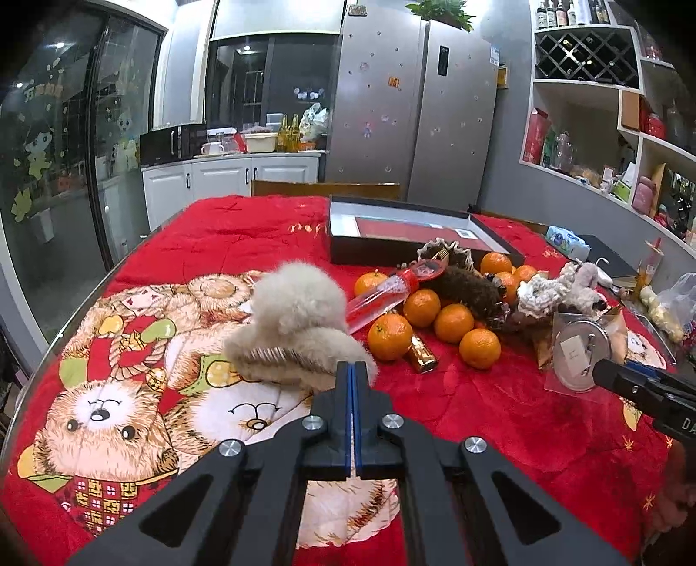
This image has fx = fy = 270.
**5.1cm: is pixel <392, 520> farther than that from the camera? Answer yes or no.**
yes

